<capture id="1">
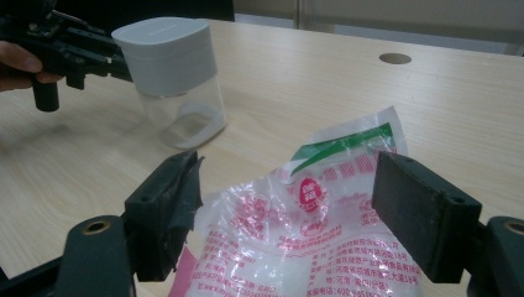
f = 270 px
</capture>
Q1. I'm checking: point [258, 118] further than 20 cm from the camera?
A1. Yes.

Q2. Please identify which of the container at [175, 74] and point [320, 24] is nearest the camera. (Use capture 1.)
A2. The container at [175, 74].

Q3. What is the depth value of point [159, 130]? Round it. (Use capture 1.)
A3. 29 cm.

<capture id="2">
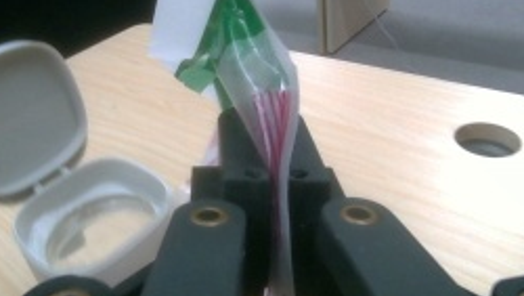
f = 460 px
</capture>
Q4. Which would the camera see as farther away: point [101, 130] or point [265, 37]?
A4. Point [101, 130].

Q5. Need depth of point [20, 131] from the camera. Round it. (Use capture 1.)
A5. 35 cm.

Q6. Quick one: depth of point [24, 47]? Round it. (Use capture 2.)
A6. 22 cm.

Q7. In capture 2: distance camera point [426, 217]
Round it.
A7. 34 cm.

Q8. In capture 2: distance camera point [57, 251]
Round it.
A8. 23 cm.

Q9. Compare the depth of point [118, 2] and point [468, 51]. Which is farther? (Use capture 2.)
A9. Point [468, 51].

